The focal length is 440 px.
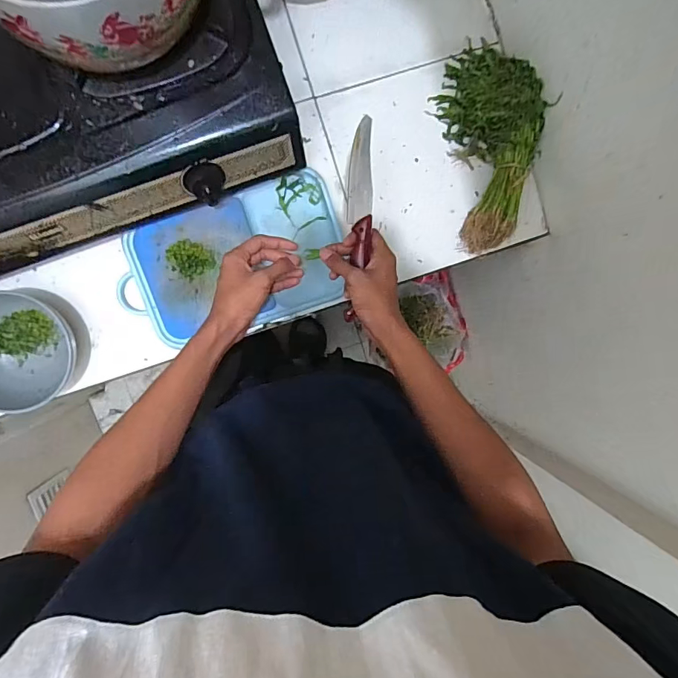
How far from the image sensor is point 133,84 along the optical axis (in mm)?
526

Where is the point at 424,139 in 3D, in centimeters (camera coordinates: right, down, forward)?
(13.0, -30.3, 68.4)

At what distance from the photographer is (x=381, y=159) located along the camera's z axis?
26.78 inches

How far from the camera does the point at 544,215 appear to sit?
0.710 metres

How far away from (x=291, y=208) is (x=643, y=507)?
0.701 m

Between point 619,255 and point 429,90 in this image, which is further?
point 429,90

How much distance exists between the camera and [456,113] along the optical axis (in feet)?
2.233

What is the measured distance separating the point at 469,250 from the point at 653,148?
25.4cm

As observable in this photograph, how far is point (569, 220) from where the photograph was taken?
66.3cm

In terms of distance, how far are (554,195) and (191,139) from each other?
20.57 inches

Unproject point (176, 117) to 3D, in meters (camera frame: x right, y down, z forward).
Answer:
(-0.196, -0.267, 0.539)

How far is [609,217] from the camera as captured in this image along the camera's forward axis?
1.917 ft

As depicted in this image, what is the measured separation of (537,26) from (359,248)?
1.275 feet

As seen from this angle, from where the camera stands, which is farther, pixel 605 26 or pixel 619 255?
pixel 619 255

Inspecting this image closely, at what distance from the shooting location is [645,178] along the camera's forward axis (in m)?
0.513

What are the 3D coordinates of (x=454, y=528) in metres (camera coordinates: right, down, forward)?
(0.086, 0.142, 0.331)

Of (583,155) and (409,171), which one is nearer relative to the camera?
(583,155)

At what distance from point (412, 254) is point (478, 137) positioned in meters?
0.194

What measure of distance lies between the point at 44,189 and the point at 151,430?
0.337 meters

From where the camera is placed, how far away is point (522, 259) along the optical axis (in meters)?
0.805

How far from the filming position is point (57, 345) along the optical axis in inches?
25.35

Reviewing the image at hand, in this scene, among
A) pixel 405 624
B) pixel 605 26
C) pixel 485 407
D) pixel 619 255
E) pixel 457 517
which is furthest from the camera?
pixel 485 407

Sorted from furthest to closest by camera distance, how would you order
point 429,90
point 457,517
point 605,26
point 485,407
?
point 485,407 > point 429,90 > point 605,26 > point 457,517
